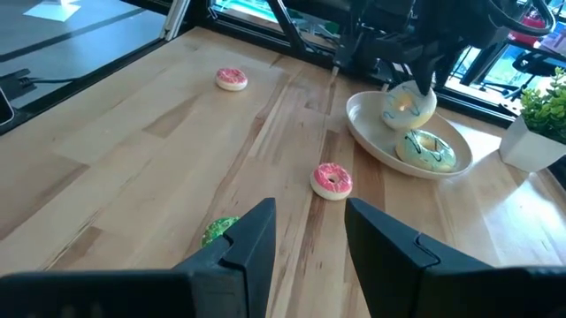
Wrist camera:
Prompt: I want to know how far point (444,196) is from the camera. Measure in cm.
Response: Approximately 38.4 centimeters.

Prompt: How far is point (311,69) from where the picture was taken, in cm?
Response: Roughly 57.9 centimeters.

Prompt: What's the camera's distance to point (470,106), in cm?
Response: It's roughly 59.4 centimeters from the lens.

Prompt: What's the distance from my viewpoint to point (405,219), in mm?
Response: Approximately 334 millimeters.

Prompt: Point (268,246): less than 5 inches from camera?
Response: yes

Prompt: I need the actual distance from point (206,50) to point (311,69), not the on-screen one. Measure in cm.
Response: The distance is about 20.6 centimeters.

